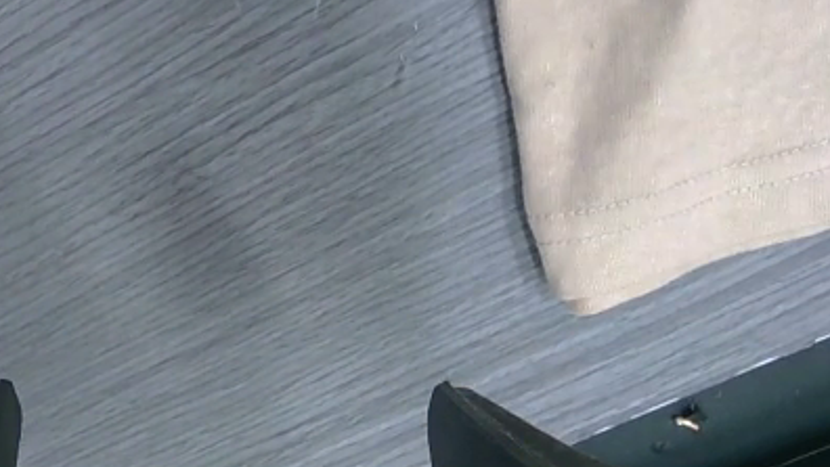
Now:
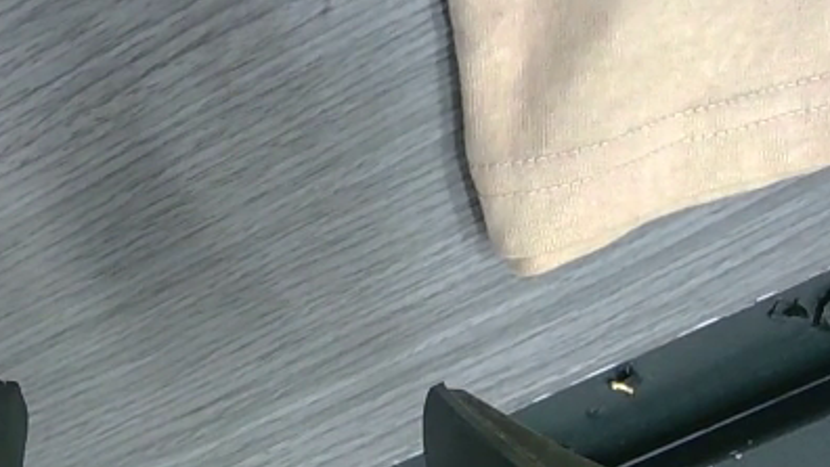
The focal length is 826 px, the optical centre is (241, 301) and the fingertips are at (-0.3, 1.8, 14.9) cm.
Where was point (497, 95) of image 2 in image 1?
[551, 154]
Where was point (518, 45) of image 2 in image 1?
[569, 110]
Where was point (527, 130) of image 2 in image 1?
[578, 185]
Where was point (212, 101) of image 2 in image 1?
[298, 161]
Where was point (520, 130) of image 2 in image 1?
[573, 185]
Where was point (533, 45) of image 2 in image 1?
[582, 110]
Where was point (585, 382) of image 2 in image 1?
[647, 416]
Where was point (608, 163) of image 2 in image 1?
[656, 213]
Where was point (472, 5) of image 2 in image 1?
[526, 76]
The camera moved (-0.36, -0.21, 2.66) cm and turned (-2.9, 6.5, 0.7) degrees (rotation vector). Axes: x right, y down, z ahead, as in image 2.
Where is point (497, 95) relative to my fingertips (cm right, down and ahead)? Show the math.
Same point in image 1: (551, 154)
Lens distortion: small
With the camera's turn undone = (551, 154) rotated by (2.9, -6.5, -0.7) degrees = (449, 113)
Disparity in x = 449 - 497 = -48 px
Pixels from centre = 449 - 241 = 208 px
Depth = (focal length × move right - pixels from centre × move ahead) / disparity = (826 × (-0.36) - 208 × 2.66) / (-48) = (-297.36 - 553.28) / (-48) = -850.64 / (-48) = 17.7 cm
Right of the camera = (x - centre x) × depth / focal length = (497 - 241) × 17.7 / 826 = 5.5 cm
Down from the camera = (y - centre y) × depth / focal length = (95 - 301) × 17.7 / 826 = -4.4 cm
Offset = (right, down, depth) - fingertips = (5.5, -4.4, 17.7) - (-0.3, 1.8, 14.9) = (5.8, -6.2, 2.8) cm
Between the fingers? no
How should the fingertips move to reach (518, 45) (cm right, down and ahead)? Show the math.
Same point in image 1: (569, 110)
Lens distortion: small
With the camera's turn undone = (569, 110) rotated by (2.9, -6.5, -0.7) degrees = (466, 70)
Disparity in x = 466 - 518 = -52 px
Pixels from centre = 466 - 241 = 225 px
Depth = (focal length × move right - pixels from centre × move ahead) / disparity = (826 × (-0.36) - 225 × 2.66) / (-52) = (-297.36 - 598.5) / (-52) = -895.86 / (-52) = 17.2 cm
Right of the camera = (x - centre x) × depth / focal length = (518 - 241) × 17.2 / 826 = 5.8 cm
Down from the camera = (y - centre y) × depth / focal length = (45 - 301) × 17.2 / 826 = -5.3 cm
Offset = (right, down, depth) - fingertips = (5.8, -5.3, 17.2) - (-0.3, 1.8, 14.9) = (6.1, -7.1, 2.3) cm
Between the fingers? no
